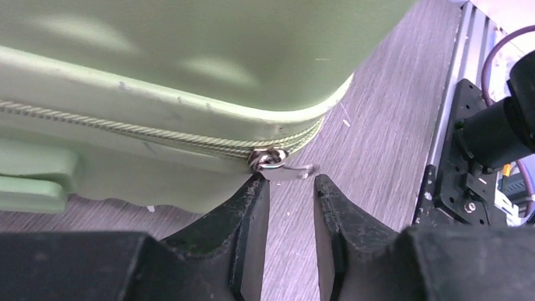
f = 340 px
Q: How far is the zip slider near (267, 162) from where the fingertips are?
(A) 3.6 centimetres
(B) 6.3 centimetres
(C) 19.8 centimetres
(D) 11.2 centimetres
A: A
